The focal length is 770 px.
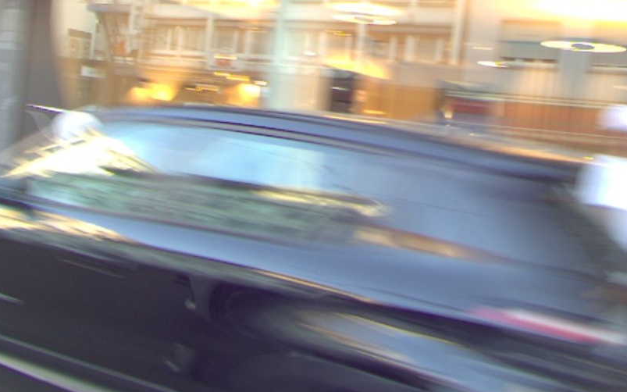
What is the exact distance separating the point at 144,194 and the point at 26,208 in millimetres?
682

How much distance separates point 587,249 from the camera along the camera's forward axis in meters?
2.42

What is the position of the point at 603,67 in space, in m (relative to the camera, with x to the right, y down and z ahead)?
(4.14, -1.76, 10.71)

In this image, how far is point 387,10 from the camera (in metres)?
10.1

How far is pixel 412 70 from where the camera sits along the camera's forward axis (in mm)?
18302

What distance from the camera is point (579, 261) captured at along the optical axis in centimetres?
233

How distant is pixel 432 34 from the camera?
11.7m

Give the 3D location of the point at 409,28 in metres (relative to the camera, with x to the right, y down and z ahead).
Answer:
(1.45, -2.43, 11.44)

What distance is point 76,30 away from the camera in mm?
10344

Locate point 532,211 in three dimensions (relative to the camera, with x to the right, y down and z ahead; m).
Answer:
(0.66, 0.04, 2.30)

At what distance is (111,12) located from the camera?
1080 centimetres

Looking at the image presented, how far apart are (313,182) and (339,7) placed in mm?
8126

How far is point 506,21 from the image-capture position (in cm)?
974

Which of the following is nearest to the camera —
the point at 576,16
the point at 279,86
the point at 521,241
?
the point at 521,241

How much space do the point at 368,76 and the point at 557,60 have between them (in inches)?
254

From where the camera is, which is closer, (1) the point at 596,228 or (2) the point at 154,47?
(1) the point at 596,228

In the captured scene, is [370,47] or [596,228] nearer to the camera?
[596,228]

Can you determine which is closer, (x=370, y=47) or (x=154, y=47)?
(x=154, y=47)

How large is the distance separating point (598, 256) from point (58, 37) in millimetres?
8953

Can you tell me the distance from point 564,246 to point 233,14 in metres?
10.8

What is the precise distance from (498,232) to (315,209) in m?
0.63

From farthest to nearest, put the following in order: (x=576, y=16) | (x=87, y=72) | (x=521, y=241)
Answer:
(x=87, y=72), (x=576, y=16), (x=521, y=241)

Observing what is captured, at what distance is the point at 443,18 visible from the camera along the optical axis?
10.1m
